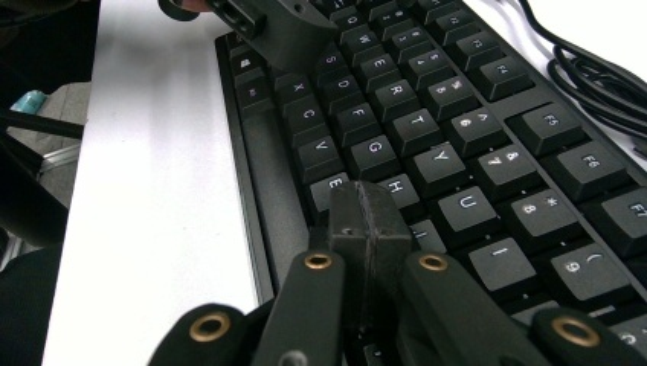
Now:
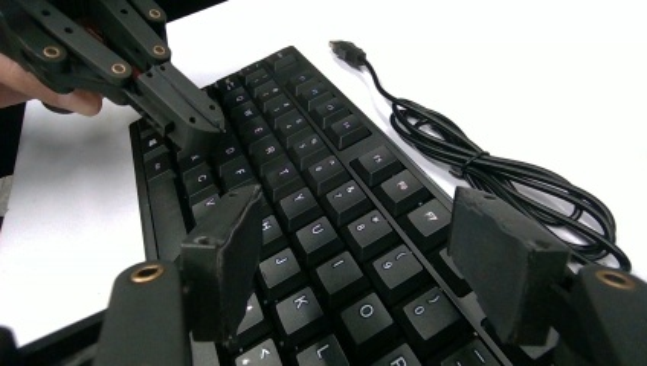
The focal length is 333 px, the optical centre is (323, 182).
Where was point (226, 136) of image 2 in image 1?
[337, 65]
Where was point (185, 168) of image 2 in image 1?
[286, 100]
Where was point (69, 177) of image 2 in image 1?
[149, 93]
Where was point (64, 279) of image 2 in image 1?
[149, 206]
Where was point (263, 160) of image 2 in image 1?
[388, 102]
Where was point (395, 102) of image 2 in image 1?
[562, 46]
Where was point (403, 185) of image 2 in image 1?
[592, 161]
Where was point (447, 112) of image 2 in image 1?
[629, 67]
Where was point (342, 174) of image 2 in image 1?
[498, 134]
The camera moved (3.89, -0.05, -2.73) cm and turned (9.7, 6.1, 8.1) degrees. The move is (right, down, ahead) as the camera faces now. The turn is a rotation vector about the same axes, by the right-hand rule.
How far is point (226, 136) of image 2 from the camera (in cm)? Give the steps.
Same point in image 1: (337, 65)
Lens distortion: small
Corrected for the turn = (337, 65) rotated by (-9.7, -6.1, -8.1) degrees = (290, 127)
Disparity in x = 290 − 226 = 64 px
Pixels from centre = 290 − 323 = -33 px
Depth = (focal length × move right − pixels from centre × move ahead) ÷ disparity = (333 × 3.89 − (-33) × (-2.73)) ÷ 64 = (1295.37 − 90.09) ÷ 64 = 1205.28 ÷ 64 = 18.8 cm
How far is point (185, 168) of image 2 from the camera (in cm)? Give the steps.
Same point in image 1: (286, 100)
Lens distortion: small
Corrected for the turn = (286, 100) rotated by (-9.7, -6.1, -8.1) degrees = (244, 165)
Disparity in x = 244 − 185 = 59 px
Pixels from centre = 244 − 323 = -79 px
Depth = (focal length × move right − pixels from centre × move ahead) ÷ disparity = (333 × 3.89 − (-79) × (-2.73)) ÷ 59 = (1295.37 − 215.67) ÷ 59 = 1079.7 ÷ 59 = 18.3 cm
